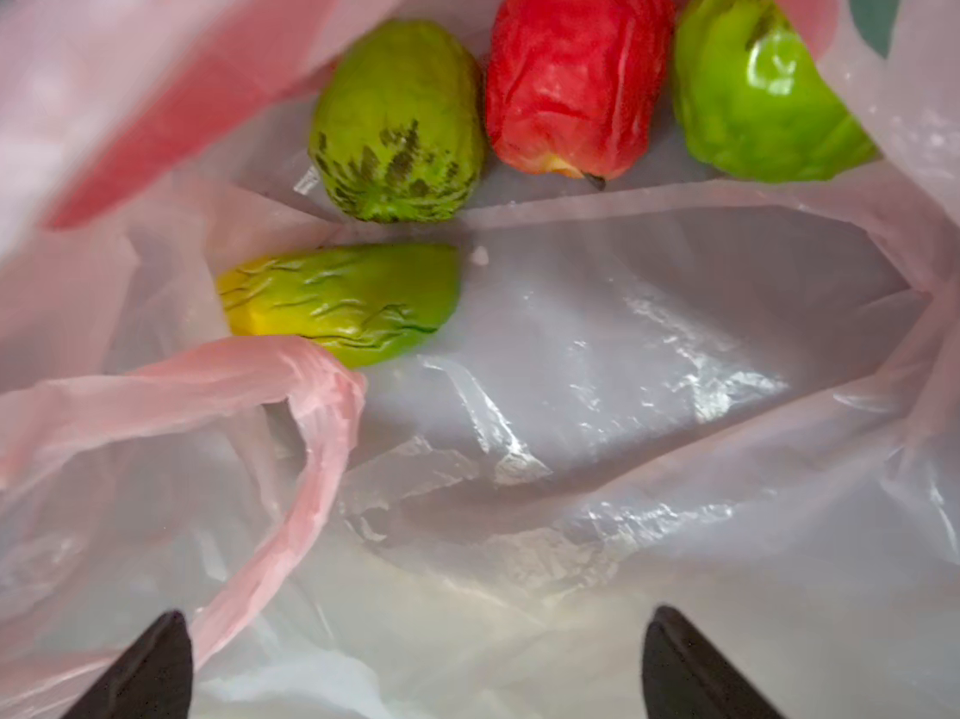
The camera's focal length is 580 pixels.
Along where the gripper points, the separation between its tips and the plastic bag at pixel (666, 394) is 0.13 m.
For alignment with the plastic bag at pixel (666, 394), the direction of travel is right.
